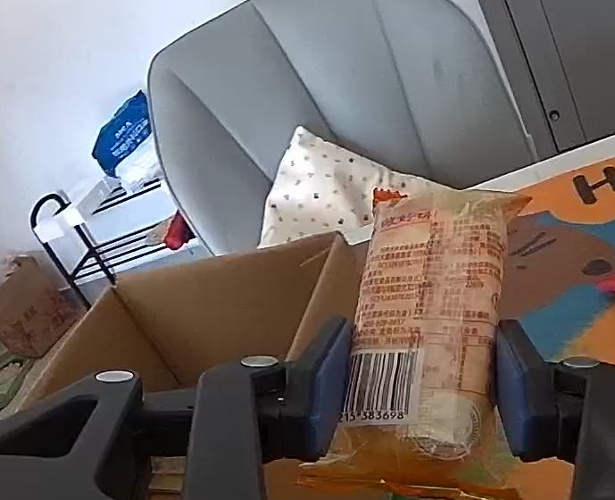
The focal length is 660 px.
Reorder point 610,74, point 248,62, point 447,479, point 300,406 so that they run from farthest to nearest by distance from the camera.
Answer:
1. point 610,74
2. point 248,62
3. point 447,479
4. point 300,406

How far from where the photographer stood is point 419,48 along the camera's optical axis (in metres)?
0.853

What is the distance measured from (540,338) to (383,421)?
0.743 ft

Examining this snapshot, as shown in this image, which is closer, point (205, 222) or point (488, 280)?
point (488, 280)

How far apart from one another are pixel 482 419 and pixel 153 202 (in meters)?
2.086

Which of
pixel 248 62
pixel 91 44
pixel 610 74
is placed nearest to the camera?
pixel 248 62

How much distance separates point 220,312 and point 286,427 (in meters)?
0.254

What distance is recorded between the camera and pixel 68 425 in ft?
0.286

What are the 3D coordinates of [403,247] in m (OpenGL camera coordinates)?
(0.022, 0.000, -0.154)

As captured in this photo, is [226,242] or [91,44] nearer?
[226,242]

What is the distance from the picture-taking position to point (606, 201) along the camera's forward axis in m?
0.388

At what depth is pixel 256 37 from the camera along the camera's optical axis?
0.880 m

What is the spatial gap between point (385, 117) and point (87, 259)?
176.0 centimetres

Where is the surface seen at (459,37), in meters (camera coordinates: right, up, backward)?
(0.195, 0.277, -0.823)

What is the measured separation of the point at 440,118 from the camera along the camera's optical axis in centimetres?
87.6

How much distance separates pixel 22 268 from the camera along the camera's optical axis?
2429 mm

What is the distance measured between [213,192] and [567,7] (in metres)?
1.310

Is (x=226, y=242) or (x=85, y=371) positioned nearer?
(x=85, y=371)

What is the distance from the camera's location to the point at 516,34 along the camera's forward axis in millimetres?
1715

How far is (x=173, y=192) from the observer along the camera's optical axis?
784 mm

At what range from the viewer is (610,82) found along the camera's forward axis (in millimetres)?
1732

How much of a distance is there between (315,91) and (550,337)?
0.635 meters

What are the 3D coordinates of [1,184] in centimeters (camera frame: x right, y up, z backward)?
(-118.7, 21.8, -236.8)
